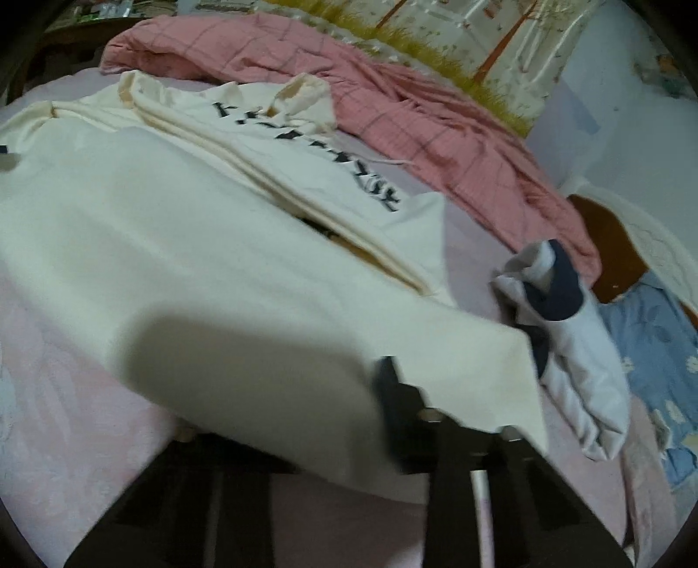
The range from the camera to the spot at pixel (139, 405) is 8 cm.
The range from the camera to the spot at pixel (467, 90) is 82 cm.
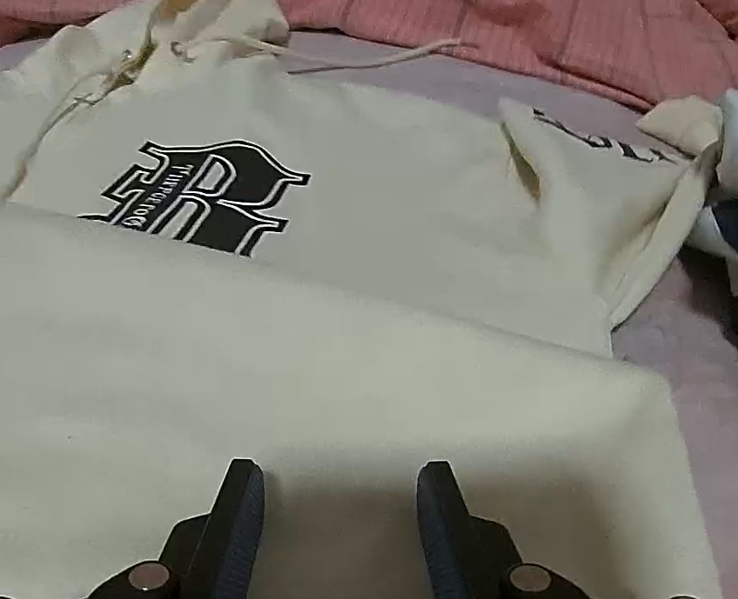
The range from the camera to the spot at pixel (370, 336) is 15 cm.
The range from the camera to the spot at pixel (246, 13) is 46 cm.
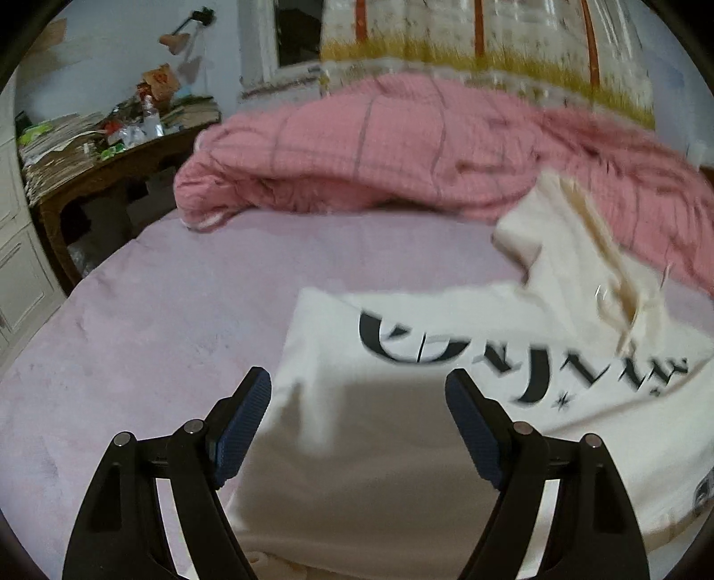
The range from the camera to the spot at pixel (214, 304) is 25 cm.
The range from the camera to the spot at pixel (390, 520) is 10 cm.
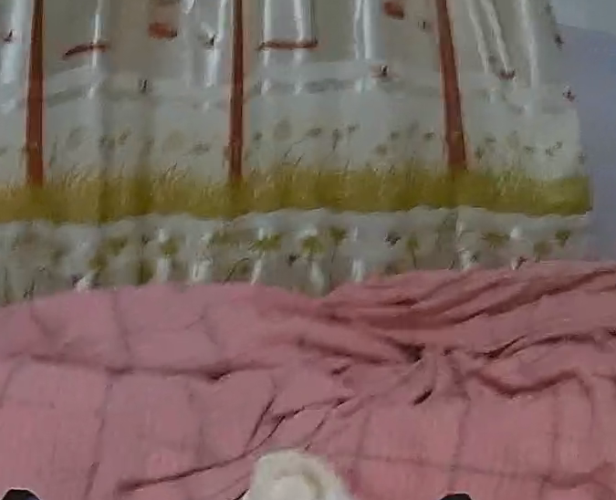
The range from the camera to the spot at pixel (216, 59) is 117 cm.
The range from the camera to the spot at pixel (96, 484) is 49 cm.
